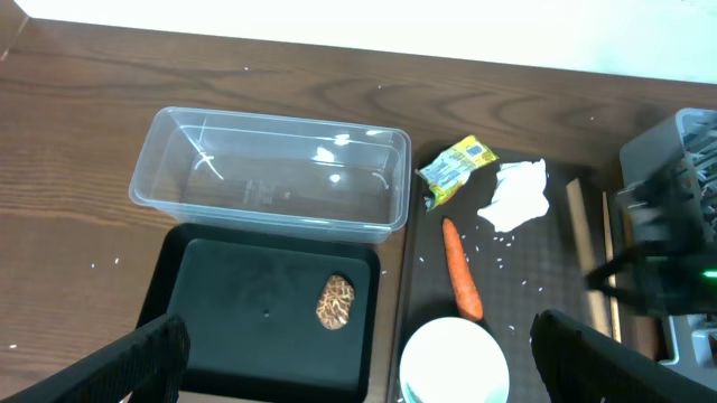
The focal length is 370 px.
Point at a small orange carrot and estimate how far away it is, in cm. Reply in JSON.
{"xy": [468, 302], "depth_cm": 44.3}
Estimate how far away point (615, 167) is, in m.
0.556
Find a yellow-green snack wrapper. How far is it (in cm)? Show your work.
Pixel: (468, 156)
Edges: (440, 155), (463, 184)
Size in the image = sqrt((463 - 440)^2 + (184 - 155)^2) = 37 px
Physical size ≈ 5.2 cm
Distance from the camera = focal length * physical size / size in the image = 370 * 5.2 / 37 = 52.0 cm
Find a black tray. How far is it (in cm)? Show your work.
Pixel: (240, 280)
Edges: (144, 301), (372, 331)
Size in the image = sqrt((372 - 144)^2 + (331 - 301)^2) = 230 px
Physical size ≈ 27.6 cm
Distance from the camera = focal length * physical size / size in the image = 370 * 27.6 / 230 = 44.4 cm
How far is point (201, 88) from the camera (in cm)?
58.3
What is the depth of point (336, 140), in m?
0.479
